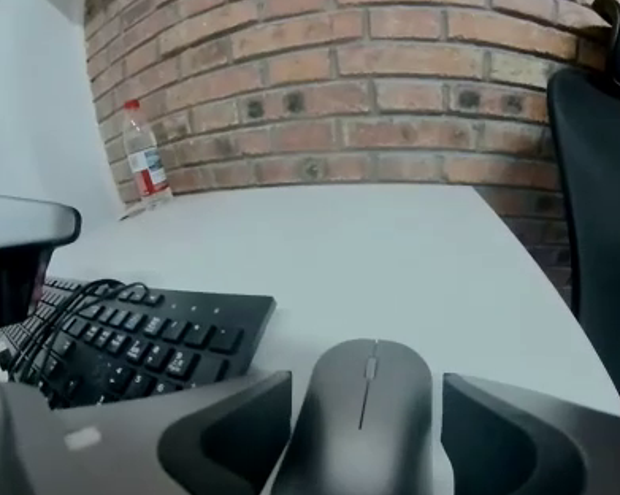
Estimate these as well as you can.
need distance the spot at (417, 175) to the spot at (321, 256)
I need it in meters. 0.265
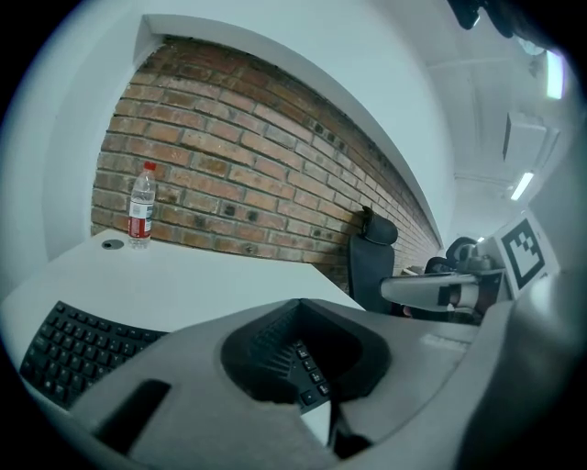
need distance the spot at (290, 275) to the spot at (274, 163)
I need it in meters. 0.387
